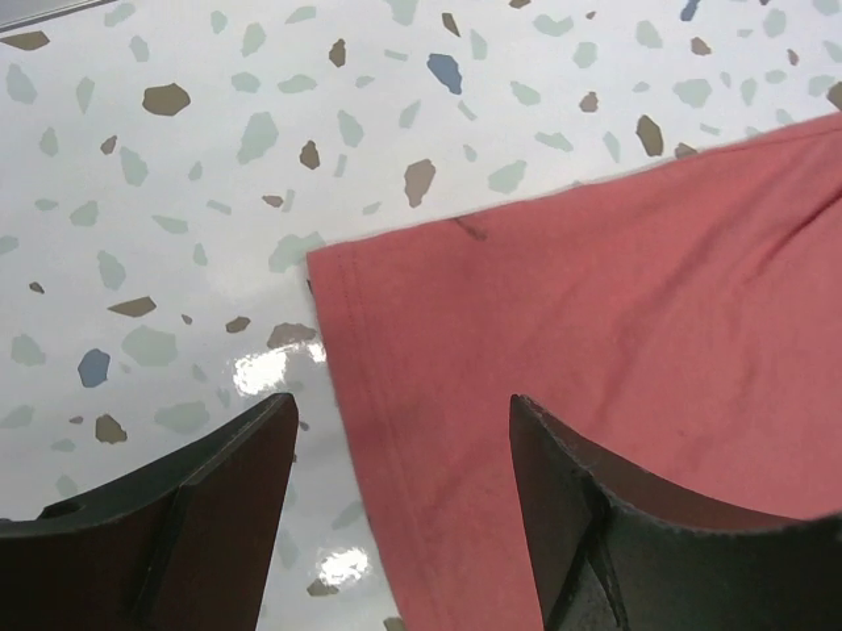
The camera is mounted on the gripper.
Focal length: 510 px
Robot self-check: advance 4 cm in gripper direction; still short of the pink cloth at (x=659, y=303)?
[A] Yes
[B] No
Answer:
[A]
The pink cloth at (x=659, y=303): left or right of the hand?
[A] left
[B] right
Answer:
[B]
